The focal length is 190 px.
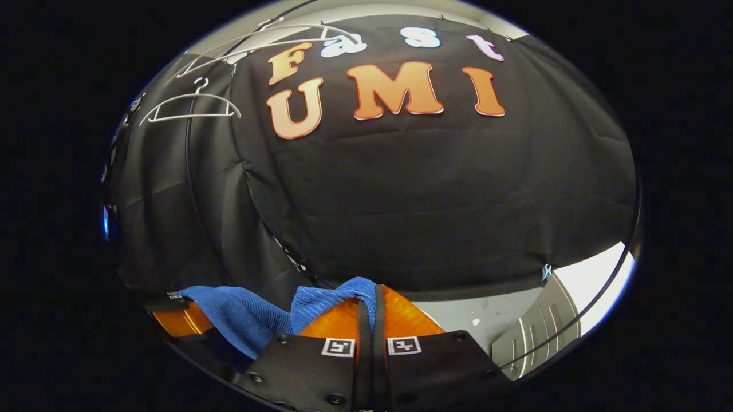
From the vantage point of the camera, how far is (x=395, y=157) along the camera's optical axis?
2.325ft

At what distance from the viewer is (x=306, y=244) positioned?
991 millimetres

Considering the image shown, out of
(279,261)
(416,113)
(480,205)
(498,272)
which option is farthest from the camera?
(279,261)

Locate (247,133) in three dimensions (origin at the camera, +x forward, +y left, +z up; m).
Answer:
(0.757, 0.654, 0.480)

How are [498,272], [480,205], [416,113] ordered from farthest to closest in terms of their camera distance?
[498,272], [480,205], [416,113]

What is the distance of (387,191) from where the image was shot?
0.772 metres

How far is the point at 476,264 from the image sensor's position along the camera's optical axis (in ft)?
2.798

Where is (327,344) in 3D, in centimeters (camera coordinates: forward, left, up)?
(6.1, 1.8, -6.9)

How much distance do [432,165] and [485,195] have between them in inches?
11.87

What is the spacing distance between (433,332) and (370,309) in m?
0.042

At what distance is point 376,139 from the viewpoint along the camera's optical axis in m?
0.689

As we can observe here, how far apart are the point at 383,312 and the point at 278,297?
4.272ft

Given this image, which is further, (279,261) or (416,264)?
(279,261)

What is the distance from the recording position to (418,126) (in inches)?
25.26

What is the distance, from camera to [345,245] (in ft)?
3.032

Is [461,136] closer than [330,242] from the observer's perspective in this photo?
Yes

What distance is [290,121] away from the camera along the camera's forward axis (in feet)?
2.311

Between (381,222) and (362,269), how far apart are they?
1.173ft

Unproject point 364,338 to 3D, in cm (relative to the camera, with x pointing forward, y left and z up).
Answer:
(7.1, 0.2, -7.2)

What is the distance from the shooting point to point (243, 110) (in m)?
0.697

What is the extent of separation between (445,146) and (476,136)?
155mm

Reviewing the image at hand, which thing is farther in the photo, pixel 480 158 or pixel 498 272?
pixel 498 272

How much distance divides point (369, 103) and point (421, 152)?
0.313 meters
